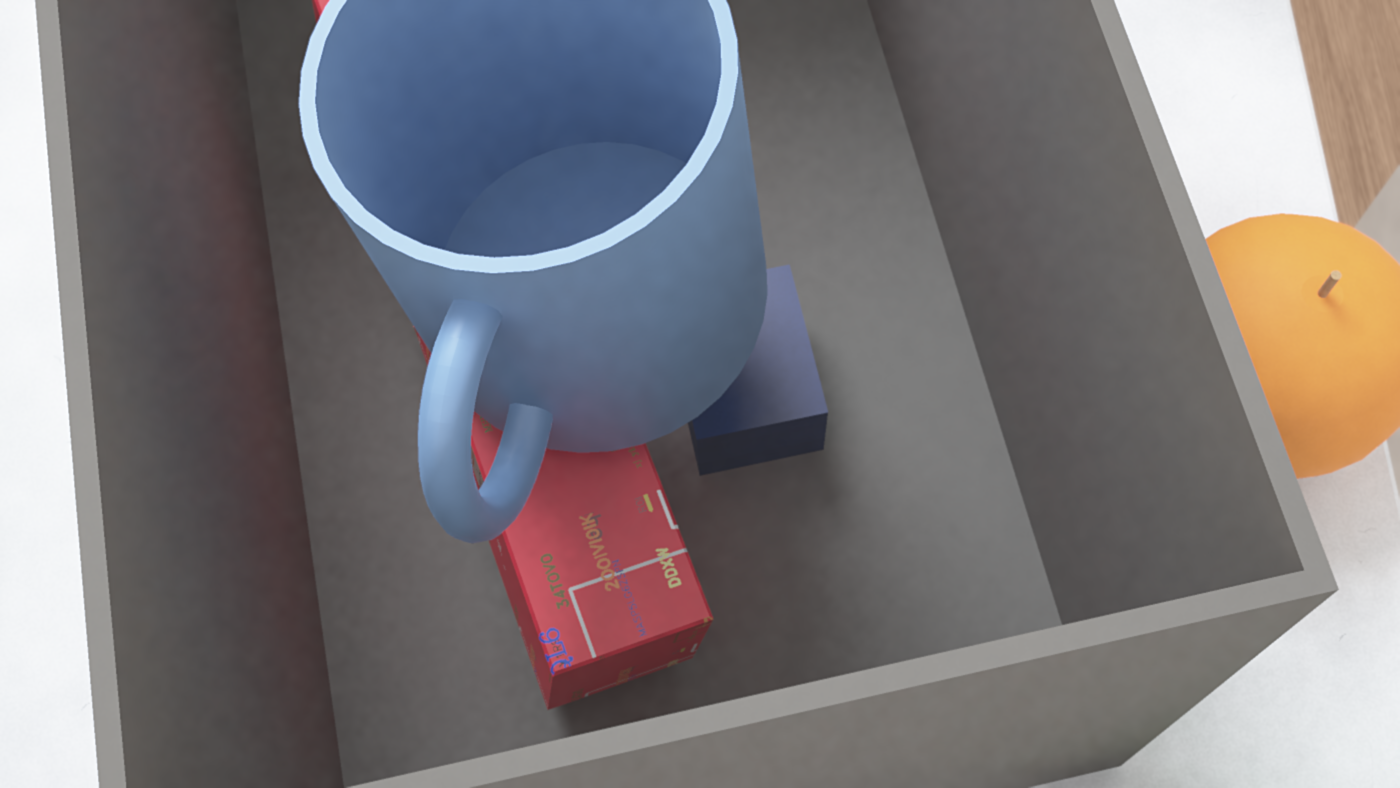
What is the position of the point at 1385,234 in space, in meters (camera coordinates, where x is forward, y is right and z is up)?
(0.948, 0.393, 0.091)

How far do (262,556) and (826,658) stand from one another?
14.7 cm

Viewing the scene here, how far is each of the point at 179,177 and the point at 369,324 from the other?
0.096 meters

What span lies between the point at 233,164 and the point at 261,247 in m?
0.026

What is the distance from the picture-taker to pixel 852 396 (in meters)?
0.462

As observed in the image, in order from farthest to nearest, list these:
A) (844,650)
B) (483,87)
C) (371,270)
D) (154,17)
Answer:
(371,270)
(844,650)
(154,17)
(483,87)

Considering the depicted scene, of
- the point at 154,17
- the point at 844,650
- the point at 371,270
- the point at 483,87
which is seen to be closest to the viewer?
the point at 483,87

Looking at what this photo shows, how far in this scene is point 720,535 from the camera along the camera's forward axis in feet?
1.469

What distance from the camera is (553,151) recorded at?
1.341 ft

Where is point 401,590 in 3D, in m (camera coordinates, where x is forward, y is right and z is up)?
(0.444, -0.080, -0.053)

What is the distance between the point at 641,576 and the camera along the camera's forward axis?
0.384 m

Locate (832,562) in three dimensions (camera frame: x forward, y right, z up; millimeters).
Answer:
(444, 36, -45)

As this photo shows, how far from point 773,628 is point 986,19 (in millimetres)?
165

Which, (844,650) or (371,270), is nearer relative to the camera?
(844,650)

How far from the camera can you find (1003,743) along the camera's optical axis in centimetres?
34.2

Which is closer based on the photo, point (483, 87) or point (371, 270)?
point (483, 87)

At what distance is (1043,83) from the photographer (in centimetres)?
35.1

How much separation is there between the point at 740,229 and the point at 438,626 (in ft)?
0.527

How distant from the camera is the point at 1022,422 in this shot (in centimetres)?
43.1

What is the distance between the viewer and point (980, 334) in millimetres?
457

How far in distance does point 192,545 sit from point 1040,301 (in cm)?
19.8

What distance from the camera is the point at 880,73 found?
501 mm
